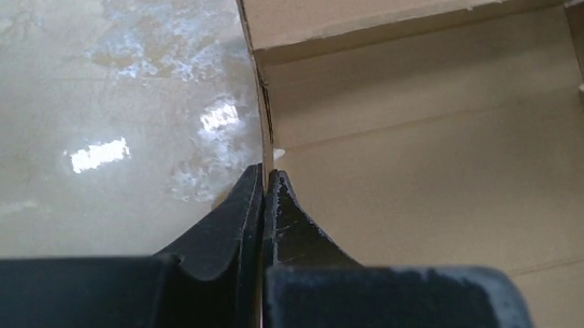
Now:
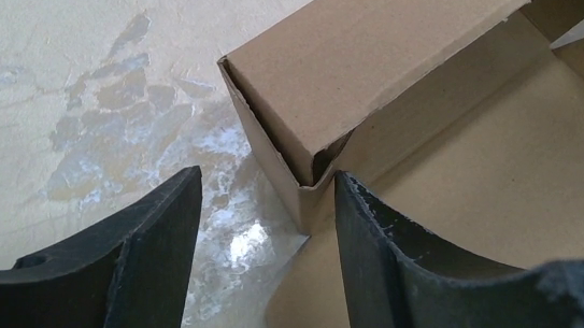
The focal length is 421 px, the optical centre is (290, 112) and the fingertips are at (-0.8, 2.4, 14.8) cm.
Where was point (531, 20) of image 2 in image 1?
[574, 43]
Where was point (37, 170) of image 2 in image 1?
[85, 31]
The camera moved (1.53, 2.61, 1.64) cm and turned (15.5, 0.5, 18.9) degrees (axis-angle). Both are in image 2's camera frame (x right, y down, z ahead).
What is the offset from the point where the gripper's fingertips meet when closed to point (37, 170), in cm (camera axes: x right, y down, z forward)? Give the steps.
Same point in image 1: (85, 31)
Lens distortion: small
Corrected for the turn = (85, 31) rotated by (-15.5, -0.5, -18.9) degrees = (83, 216)
Shift in x = 83 − 37 = 46 px
Pixels from centre = 83 − 290 = -207 px
Depth = (focal length × move right − pixels from centre × move ahead) ÷ shift = (421 × 1.53 − (-207) × 1.64) ÷ 46 = (644.13 − (-339.48)) ÷ 46 = 983.61 ÷ 46 = 21.4 cm
Right of the camera ≈ -13.1 cm
Down from the camera ≈ 3.0 cm
Offset = (right, down, depth) − fingertips = (-13.1, 3.0, 21.4) − (-0.8, 2.4, 14.8) = (-12.3, 0.6, 6.6) cm
Is that point where the fingertips would close? no
